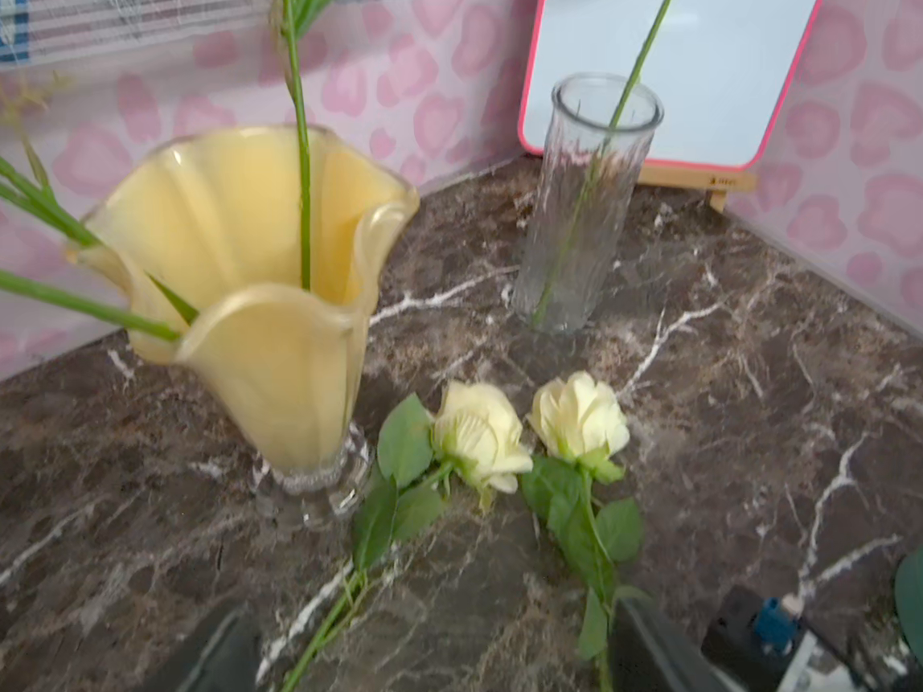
[request] Could you tell me whether the cream rose located at [476, 432] would fit into a gap 0.1 m wide?
[reply] yes
[request] Give me the direct distance from the cream rose located at [476, 432] to the yellow vase located at [197, 222].
[reply] approximately 0.214 m
[request] Can you tell how far the yellow vase located at [197, 222] is from the camera?
[reply] approximately 0.280 m
